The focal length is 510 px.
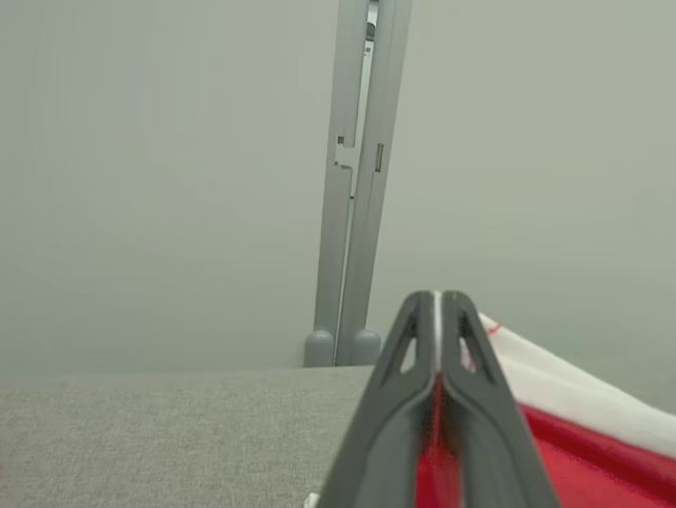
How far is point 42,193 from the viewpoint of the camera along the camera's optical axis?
0.602 metres

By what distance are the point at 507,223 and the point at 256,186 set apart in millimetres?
340

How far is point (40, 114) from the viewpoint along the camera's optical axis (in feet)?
1.884

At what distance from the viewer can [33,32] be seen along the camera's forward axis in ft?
1.795

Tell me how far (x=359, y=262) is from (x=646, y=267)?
469 mm

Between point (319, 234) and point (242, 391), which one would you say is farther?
point (319, 234)

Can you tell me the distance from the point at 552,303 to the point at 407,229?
0.272 meters

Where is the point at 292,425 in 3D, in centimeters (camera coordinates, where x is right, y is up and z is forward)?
(-2.8, -10.9, 32.4)

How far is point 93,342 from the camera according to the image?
0.669 m

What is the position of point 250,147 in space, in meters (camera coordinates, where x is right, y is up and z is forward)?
(-0.098, 0.122, 0.612)

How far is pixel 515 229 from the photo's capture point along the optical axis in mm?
693

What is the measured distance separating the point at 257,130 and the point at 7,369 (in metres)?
0.420

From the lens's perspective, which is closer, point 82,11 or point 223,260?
point 82,11

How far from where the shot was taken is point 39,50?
554mm

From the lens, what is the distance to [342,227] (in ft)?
2.169

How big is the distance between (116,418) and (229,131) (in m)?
0.367

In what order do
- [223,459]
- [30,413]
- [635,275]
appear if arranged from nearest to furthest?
[223,459] → [30,413] → [635,275]

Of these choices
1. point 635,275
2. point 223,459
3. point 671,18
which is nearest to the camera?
point 223,459

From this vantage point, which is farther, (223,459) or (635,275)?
(635,275)

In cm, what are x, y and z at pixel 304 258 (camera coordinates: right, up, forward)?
(-4.0, -0.6, 66.9)

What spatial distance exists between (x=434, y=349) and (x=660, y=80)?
749mm

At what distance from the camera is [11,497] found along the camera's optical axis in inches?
10.28

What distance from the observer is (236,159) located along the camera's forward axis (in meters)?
0.615
